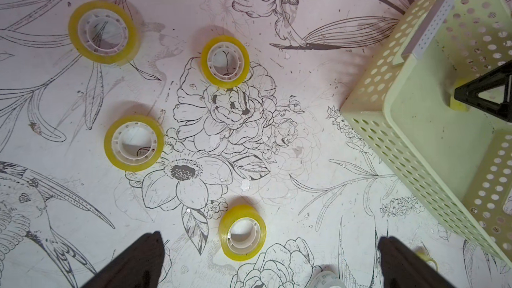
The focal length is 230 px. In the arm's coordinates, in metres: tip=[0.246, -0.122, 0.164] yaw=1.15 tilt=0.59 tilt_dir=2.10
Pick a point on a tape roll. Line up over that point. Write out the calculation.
Tape roll: pixel (241, 229)
Spot straight below the gripper: (220, 170)
Error right in the picture ≈ 0.023 m
Error up in the picture ≈ -0.062 m
Picture right, in the arm's axes = (cos(yaw), sin(yaw)) = (cos(1.15), sin(1.15)) = (0.408, 0.913)
Picture up, in the arm's axes = (-sin(yaw), cos(yaw)) = (-0.913, 0.408)
Move = error right × picture right + error up × picture up = 0.023 × (0.408, 0.913) + (-0.062) × (-0.913, 0.408) = (0.066, -0.004) m
Target = tip + move = (0.246, -0.122) + (0.066, -0.004) = (0.312, -0.126) m
Length of the move = √(0.066² + (-0.004)²) = 0.066 m
Lined up before the move (within 0.02 m)? 0.066 ≥ 0.02, so no
